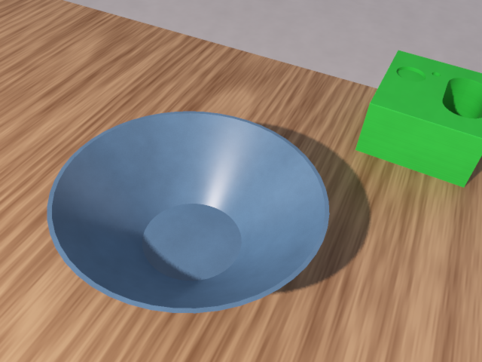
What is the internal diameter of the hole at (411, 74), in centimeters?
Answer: 3.7
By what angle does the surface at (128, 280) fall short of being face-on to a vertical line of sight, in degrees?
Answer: 44
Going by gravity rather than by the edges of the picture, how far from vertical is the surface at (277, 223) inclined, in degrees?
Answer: 46
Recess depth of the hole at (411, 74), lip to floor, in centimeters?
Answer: 0.5
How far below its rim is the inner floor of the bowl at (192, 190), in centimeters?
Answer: 6.7
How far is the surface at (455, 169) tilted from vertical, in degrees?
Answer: 0
